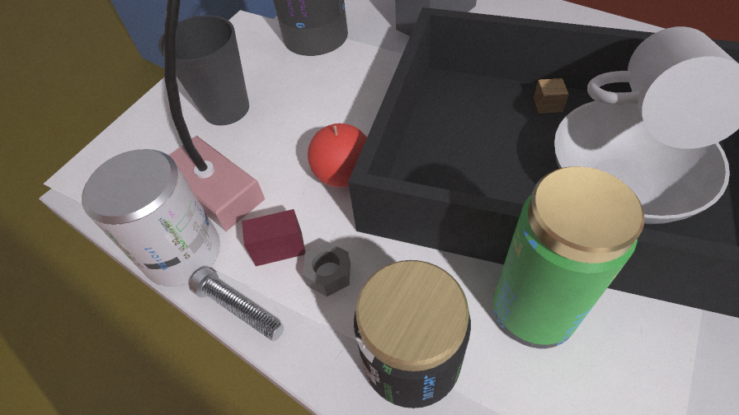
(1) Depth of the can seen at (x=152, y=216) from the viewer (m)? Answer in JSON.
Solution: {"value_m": 0.355}
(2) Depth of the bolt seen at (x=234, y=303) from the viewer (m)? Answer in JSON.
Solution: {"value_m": 0.402}
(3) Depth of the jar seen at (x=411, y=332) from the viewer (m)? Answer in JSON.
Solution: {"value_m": 0.293}
